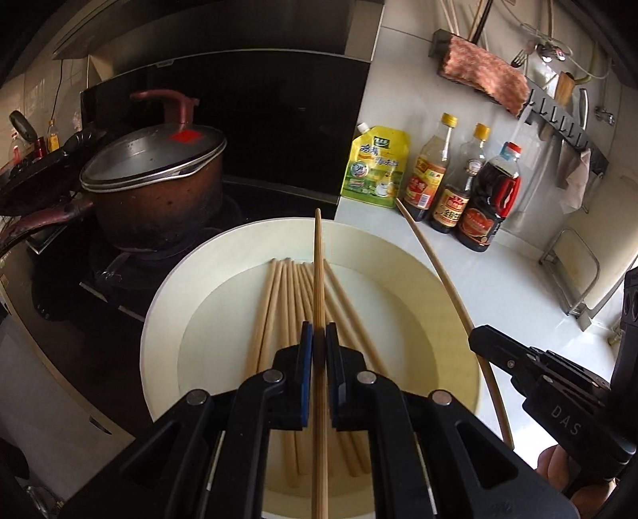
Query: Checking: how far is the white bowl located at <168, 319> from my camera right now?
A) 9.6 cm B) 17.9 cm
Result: B) 17.9 cm
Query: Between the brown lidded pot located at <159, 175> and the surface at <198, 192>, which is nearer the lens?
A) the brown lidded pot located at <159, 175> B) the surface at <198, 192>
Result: A) the brown lidded pot located at <159, 175>
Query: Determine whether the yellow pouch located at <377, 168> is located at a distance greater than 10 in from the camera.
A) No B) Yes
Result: B) Yes
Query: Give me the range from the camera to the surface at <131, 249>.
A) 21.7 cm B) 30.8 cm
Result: A) 21.7 cm
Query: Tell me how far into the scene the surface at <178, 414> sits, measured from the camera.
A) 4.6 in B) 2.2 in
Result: B) 2.2 in
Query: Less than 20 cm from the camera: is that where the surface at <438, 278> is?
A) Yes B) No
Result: B) No
